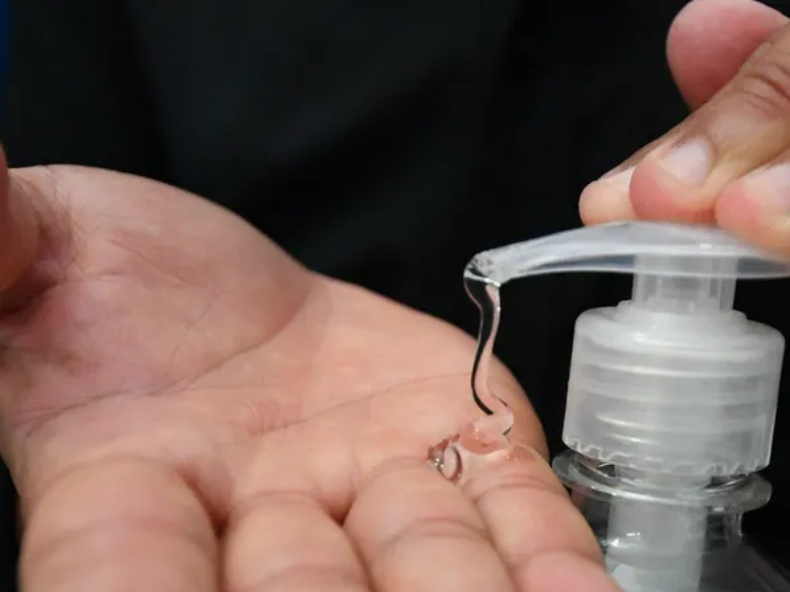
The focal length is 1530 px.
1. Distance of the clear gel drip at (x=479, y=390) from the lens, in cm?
24.3 centimeters
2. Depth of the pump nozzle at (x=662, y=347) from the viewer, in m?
0.206 meters
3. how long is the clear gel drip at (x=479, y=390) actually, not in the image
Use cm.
3.0 centimeters
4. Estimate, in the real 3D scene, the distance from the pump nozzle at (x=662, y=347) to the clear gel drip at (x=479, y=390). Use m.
0.045 meters
